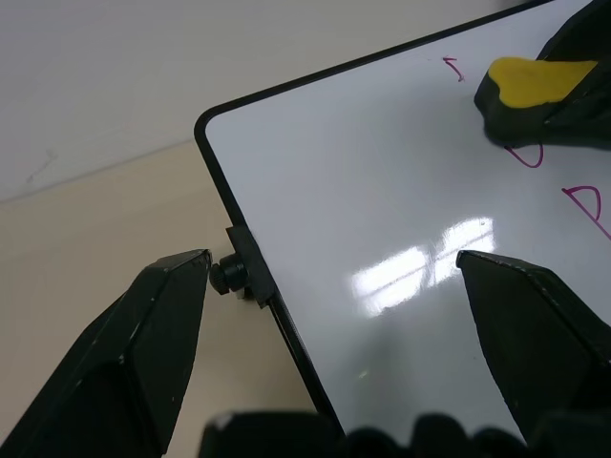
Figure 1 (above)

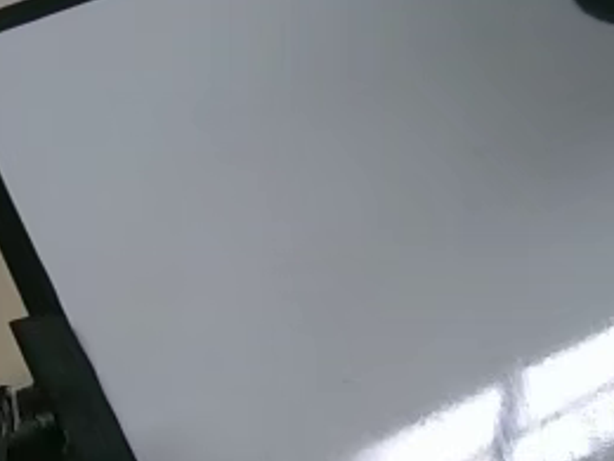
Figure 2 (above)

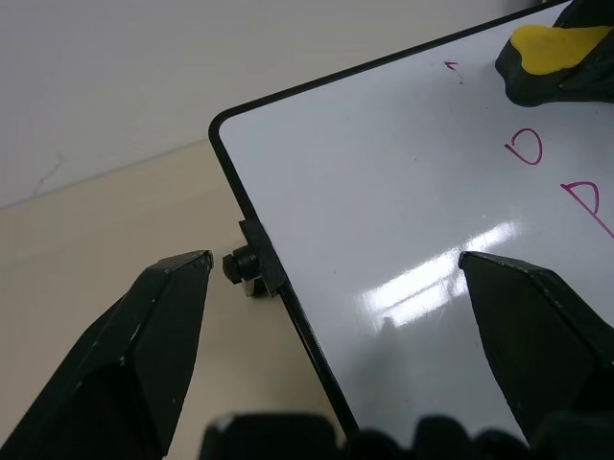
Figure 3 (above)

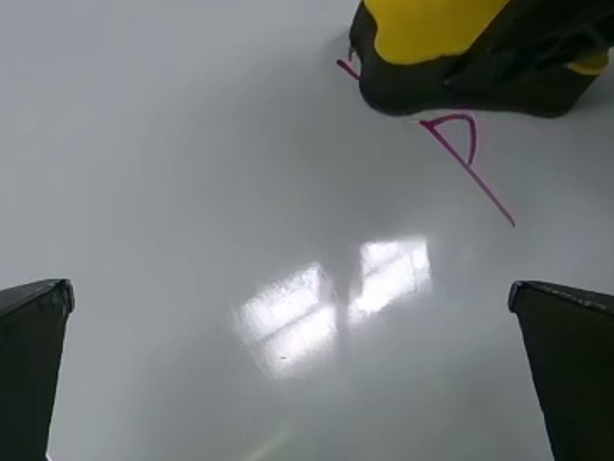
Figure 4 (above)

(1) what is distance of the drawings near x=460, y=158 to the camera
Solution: I'd estimate 198 mm.
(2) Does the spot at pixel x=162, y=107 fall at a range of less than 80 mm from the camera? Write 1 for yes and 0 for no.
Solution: 0
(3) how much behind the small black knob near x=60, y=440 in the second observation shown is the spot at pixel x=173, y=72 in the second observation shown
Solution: It's 40 mm farther away.
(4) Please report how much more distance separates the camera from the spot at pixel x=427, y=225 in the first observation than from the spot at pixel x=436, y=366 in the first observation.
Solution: The spot at pixel x=427, y=225 in the first observation is 22 mm farther back.
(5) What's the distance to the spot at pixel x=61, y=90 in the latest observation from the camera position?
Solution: Depth: 182 mm.
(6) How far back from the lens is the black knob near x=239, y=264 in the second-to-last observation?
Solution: 148 mm or so.
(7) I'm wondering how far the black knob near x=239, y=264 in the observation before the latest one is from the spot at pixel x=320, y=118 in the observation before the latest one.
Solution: About 85 mm.
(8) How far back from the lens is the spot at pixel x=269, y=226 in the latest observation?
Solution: Maybe 177 mm.
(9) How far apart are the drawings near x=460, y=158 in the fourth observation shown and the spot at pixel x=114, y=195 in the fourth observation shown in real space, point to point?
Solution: My estimate is 98 mm.
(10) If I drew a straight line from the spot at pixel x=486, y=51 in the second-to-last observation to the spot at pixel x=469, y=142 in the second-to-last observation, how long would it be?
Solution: Around 66 mm.
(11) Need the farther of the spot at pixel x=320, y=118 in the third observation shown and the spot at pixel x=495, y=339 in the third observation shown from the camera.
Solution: Farther: the spot at pixel x=320, y=118 in the third observation shown
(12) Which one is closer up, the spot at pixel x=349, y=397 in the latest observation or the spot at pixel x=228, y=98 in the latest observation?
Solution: The spot at pixel x=349, y=397 in the latest observation, by the look of it.
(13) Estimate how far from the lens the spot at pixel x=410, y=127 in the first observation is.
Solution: About 176 mm from the camera.
